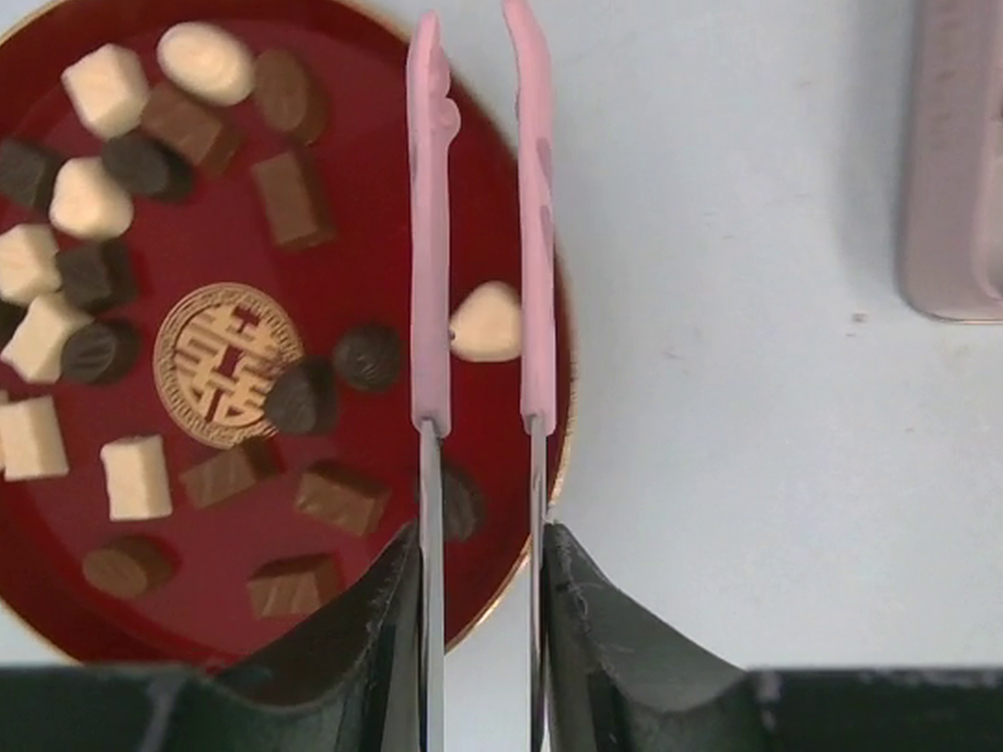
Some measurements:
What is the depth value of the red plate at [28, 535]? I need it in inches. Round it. 14 in
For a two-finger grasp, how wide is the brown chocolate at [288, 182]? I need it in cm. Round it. 2 cm
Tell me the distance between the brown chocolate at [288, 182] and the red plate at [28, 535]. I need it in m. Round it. 0.21 m
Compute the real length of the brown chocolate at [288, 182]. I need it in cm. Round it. 4 cm
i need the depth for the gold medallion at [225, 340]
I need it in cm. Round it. 31 cm
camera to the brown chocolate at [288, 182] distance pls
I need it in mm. 281 mm
